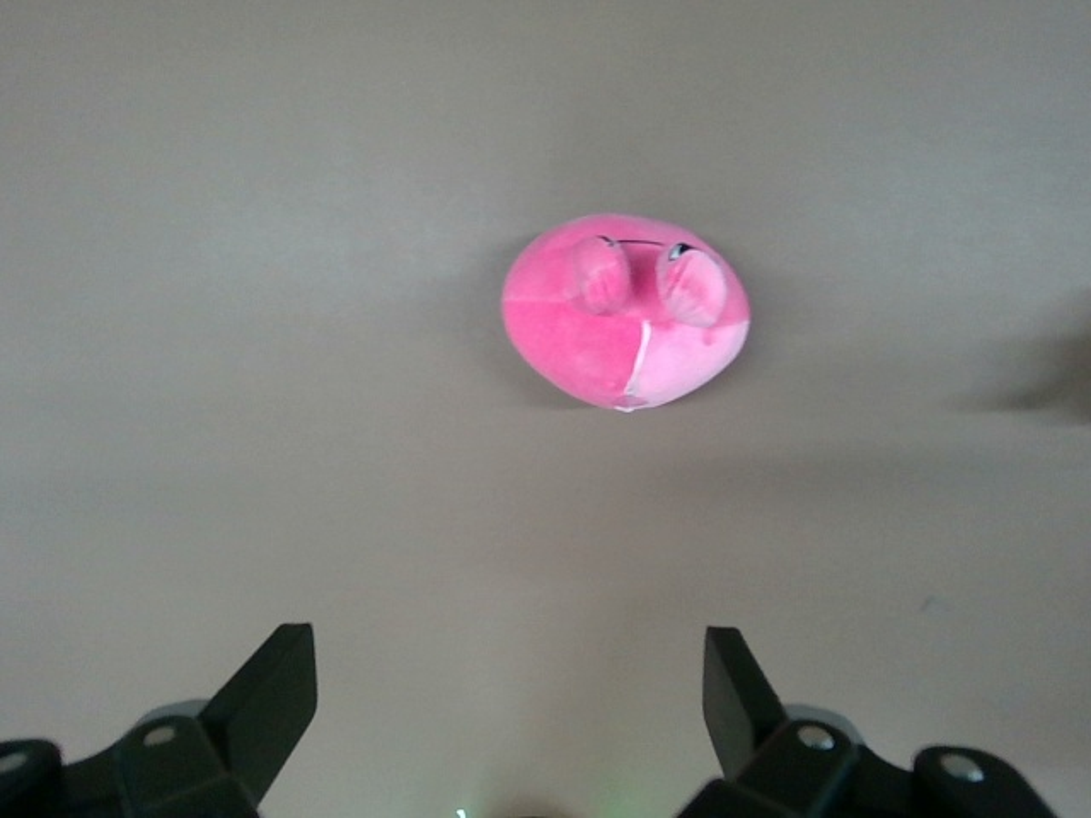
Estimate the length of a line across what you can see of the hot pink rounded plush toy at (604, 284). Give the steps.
Real size ≈ 15.8 cm
Edge pixels: (558, 227), (689, 390)
Size in the image = √((689 − 558)² + (390 − 227)²) = 209 px
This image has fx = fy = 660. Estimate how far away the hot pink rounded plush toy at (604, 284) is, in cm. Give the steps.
Depth = focal length × real size / size in the image = 660 × 15.8 / 209 = 49.9 cm
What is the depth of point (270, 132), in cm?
57.4
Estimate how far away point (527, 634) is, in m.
0.65
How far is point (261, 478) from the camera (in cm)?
63.2
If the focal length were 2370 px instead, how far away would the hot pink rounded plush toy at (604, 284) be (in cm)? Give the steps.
Depth = focal length × real size / size in the image = 2370 × 15.8 / 209 = 179.2 cm
